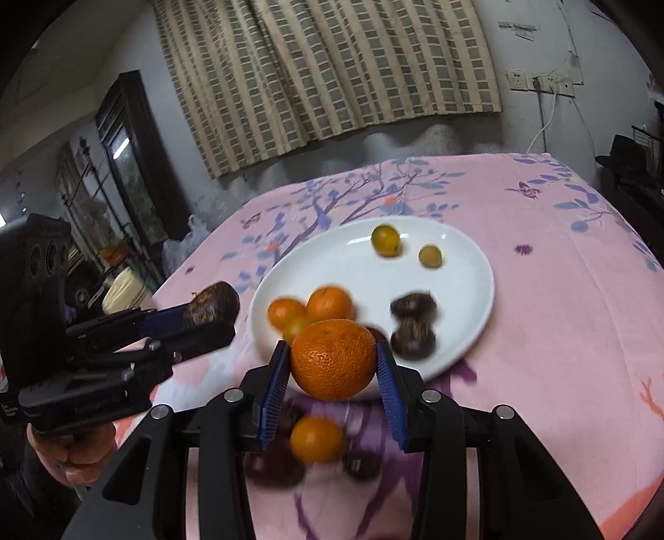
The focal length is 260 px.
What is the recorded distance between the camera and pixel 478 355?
0.180m

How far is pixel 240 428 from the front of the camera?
2.59 inches

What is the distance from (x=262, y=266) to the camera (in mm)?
413

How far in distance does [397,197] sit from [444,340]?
31.8 centimetres

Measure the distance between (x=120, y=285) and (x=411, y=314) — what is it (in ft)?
1.338

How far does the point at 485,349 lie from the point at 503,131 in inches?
40.59

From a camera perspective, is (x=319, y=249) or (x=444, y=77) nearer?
(x=319, y=249)

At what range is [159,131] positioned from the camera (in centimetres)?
114.0

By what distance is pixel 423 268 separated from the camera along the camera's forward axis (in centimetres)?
27.9

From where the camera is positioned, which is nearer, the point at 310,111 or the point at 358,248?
the point at 358,248

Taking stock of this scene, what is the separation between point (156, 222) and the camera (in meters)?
1.378

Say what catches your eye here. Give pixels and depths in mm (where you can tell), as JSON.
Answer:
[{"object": "pink worktop", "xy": [581, 324]}, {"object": "white plate", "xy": [465, 249], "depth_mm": 251}, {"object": "mandarin orange", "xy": [333, 358], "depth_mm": 108}]

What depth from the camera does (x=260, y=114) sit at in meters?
0.867

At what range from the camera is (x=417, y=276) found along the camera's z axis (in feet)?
0.895

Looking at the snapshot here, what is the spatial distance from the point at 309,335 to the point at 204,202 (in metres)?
1.651

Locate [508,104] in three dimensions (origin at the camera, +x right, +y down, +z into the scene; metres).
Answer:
(0.692, -0.706, 0.645)

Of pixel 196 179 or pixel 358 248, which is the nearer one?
pixel 358 248

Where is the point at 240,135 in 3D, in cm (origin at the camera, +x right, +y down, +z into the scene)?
(-45.3, -71.3, 102.9)
